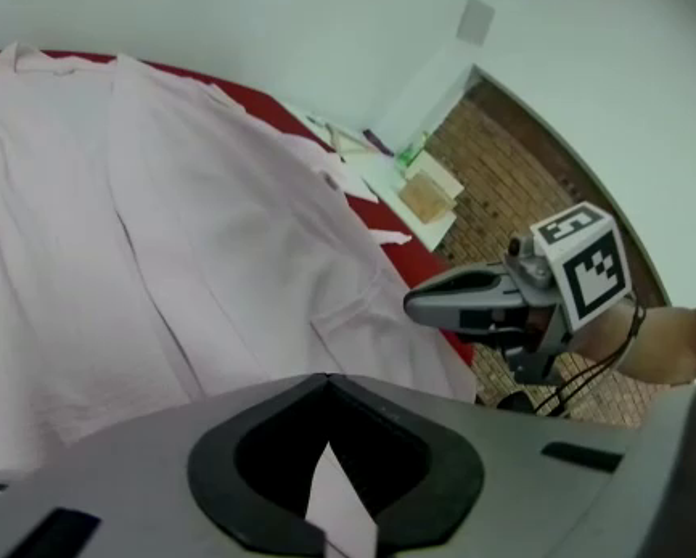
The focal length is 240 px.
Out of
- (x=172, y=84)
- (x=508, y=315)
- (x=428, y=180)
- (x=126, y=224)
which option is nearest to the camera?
(x=126, y=224)

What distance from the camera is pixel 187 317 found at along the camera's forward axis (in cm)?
12.4

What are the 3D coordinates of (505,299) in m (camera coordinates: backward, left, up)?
(-0.185, -0.129, -0.019)

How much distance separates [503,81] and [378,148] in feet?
2.454

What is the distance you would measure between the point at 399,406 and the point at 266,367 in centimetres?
9.2

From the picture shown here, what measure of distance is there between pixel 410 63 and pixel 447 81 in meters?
0.233

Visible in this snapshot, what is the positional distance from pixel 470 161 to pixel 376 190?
100.8 cm

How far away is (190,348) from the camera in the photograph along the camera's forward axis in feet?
0.383

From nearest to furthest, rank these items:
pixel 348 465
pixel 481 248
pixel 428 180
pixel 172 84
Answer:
1. pixel 348 465
2. pixel 172 84
3. pixel 428 180
4. pixel 481 248

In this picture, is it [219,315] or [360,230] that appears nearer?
[219,315]

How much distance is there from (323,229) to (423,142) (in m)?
1.066

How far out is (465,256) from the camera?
138.2 centimetres

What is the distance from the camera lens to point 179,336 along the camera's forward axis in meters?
0.115

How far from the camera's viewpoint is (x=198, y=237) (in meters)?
0.156

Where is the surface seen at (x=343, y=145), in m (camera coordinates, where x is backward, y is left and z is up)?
(-0.631, 0.008, 0.380)

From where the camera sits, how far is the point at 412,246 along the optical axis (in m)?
0.449

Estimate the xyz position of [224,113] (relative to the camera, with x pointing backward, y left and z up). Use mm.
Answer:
(-286, 182, 247)

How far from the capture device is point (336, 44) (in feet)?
1.834

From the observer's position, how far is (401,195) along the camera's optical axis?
24.54 inches

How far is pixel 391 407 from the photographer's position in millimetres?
81

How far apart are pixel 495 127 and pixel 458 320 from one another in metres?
1.411

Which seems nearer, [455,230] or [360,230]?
[360,230]

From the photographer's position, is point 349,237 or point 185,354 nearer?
point 185,354
